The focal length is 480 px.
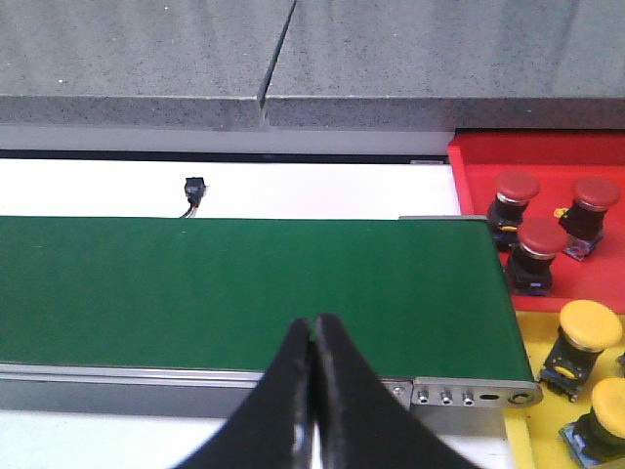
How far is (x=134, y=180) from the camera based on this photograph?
1.956 ft

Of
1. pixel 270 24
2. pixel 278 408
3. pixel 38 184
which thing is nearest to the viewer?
pixel 278 408

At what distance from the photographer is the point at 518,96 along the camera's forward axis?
1.666ft

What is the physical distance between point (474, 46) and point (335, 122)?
210 mm

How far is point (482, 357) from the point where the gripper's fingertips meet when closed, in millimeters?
240

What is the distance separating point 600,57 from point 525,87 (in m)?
0.122

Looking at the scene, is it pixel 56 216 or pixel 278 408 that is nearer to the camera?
pixel 278 408

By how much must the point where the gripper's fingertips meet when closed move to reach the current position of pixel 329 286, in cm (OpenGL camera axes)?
(1.3, -1.7, -25.3)

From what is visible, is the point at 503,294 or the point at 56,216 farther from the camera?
the point at 56,216

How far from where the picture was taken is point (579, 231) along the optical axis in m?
0.442

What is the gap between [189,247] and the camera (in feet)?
1.338

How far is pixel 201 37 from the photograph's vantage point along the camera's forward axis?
2.178ft

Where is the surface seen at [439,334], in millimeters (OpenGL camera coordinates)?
(90, -77, -335)

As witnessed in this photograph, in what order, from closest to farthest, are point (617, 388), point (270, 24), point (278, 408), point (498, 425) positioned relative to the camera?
1. point (278, 408)
2. point (617, 388)
3. point (498, 425)
4. point (270, 24)

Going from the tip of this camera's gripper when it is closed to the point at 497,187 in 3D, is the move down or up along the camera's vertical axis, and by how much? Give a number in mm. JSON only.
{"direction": "up", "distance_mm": 64}

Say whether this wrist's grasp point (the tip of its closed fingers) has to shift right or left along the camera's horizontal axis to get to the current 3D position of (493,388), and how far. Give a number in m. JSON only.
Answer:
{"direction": "right", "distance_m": 0.114}

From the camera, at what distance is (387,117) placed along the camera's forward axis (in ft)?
1.767

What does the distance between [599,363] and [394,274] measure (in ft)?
0.585

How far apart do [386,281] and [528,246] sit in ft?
0.387

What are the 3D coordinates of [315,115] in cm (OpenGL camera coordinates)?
(0.7, 12.2, -54.5)

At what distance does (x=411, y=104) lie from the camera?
20.63 inches

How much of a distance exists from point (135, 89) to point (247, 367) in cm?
38.3

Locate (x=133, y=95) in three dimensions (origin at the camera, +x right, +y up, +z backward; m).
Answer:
(-0.201, 0.146, -0.552)

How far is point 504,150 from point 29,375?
0.515 meters

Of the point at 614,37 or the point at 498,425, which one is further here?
the point at 614,37

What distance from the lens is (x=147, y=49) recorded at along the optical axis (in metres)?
0.643

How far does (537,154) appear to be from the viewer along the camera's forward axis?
0.562 meters
